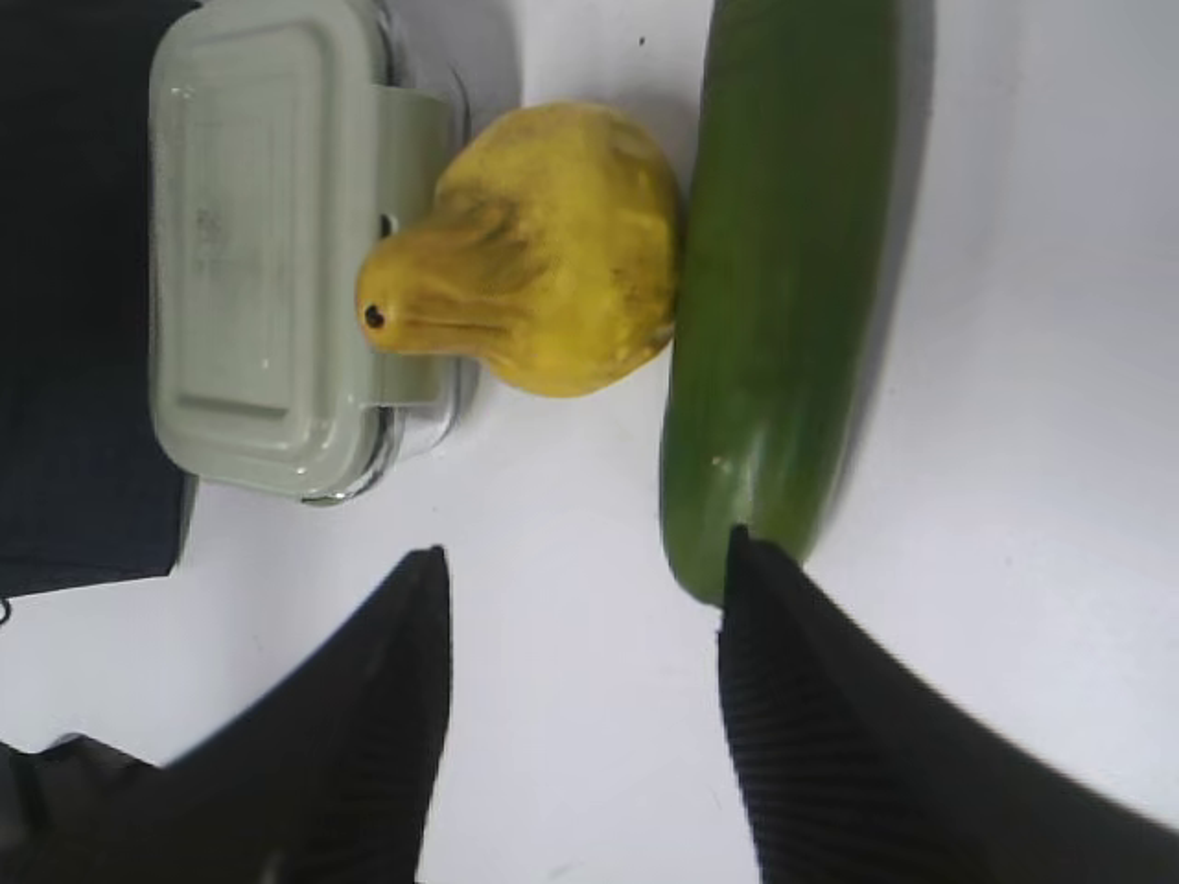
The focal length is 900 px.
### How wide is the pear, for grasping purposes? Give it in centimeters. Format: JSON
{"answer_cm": 6.0}

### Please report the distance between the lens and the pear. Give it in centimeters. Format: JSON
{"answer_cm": 20.3}

